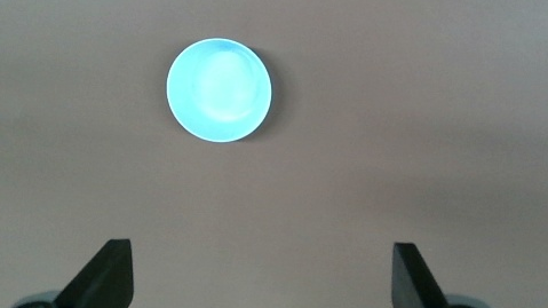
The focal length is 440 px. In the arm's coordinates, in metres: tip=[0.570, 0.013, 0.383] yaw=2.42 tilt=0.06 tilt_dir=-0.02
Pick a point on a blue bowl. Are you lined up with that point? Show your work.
Blue bowl: pixel (217, 86)
Going straight down, the gripper lands at: (297, 92)
Gap right in the image ≈ -0.097 m
Gap up in the image ≈ 0.008 m
Image right, in the arm's axes = (cos(yaw), sin(yaw)) = (cos(2.42), sin(2.42)) = (-0.751, 0.661)
Image up, in the arm's axes = (-sin(yaw), cos(yaw)) = (-0.661, -0.751)
Move = gap right × image right + gap up × image up = -0.097 × (-0.751, 0.661) + 0.008 × (-0.661, -0.751) = (0.068, -0.070) m
Goal = tip + move = (0.570, 0.013) + (0.068, -0.070) = (0.638, -0.057) m
Length of the move = √(0.068² + (-0.070)²) = 0.098 m
Lined up (within 0.02 m)? 0.098 ≥ 0.02, so no
